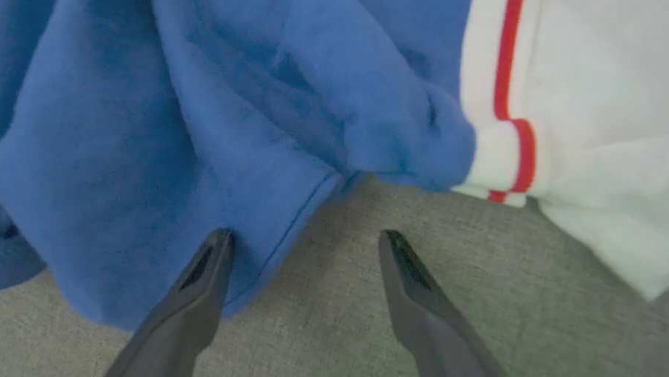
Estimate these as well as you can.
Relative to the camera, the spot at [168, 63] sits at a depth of 11 cm.
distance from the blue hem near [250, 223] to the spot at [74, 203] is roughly 5 cm
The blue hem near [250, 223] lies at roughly 11 cm from the camera.
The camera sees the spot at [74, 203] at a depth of 10 cm.
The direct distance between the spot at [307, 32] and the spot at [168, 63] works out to 5 cm.
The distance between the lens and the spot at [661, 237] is 10 cm.
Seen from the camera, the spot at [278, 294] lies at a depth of 12 cm.
